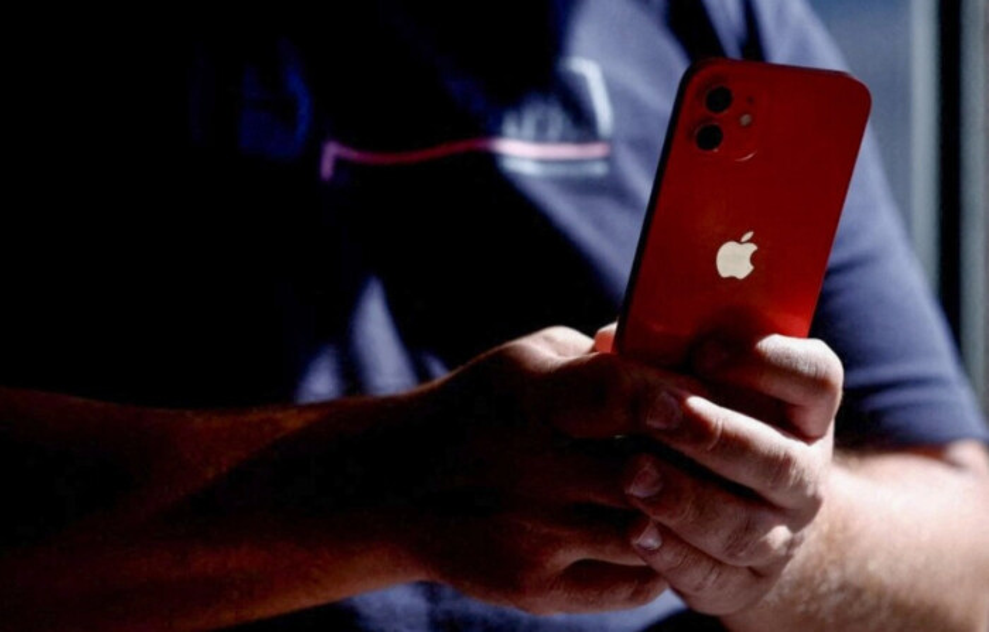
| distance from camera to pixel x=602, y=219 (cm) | 83.2 |
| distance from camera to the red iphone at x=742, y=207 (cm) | 62.2 |
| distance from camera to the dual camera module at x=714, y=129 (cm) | 60.2 |
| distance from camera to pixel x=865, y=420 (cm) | 81.9 |
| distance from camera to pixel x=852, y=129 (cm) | 62.1 |
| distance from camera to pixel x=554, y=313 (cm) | 81.4 |
